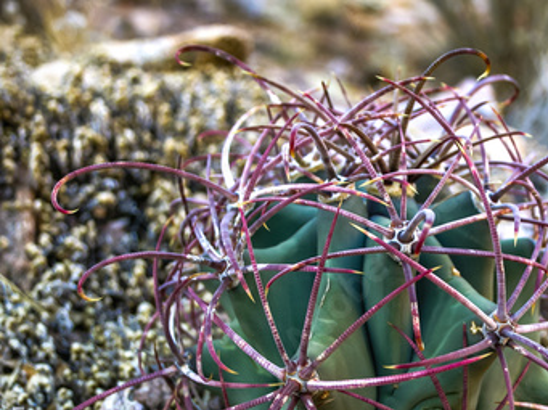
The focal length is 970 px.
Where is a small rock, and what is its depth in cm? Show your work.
Position in the image: (172, 44)
Opposite edges: (95, 55), (249, 37)
Size in pixels = √((249 − 95)² + (55 − 37)²) = 155 px
True size ≈ 10.2 cm
Depth = focal length × true size ÷ size in pixels = 970 × 10.2 ÷ 155 = 63.8 cm
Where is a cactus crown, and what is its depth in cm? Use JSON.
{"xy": [372, 298], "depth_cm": 29.9}
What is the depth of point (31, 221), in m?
0.430
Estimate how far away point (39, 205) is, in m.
0.427
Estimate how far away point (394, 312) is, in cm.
29.8
